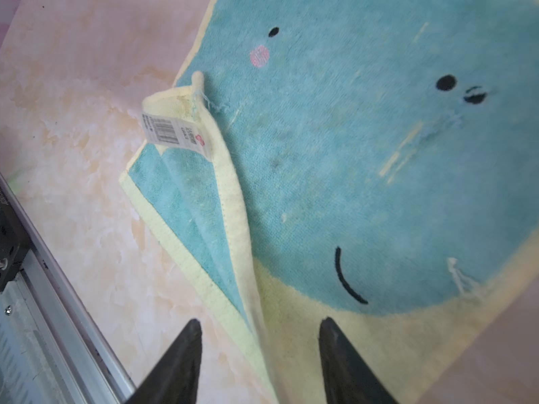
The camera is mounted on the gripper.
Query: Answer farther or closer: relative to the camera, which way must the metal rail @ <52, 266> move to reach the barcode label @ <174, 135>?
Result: closer
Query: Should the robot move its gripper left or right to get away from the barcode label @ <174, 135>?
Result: right
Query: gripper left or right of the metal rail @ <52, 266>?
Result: right
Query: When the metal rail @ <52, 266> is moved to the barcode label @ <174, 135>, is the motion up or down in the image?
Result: up
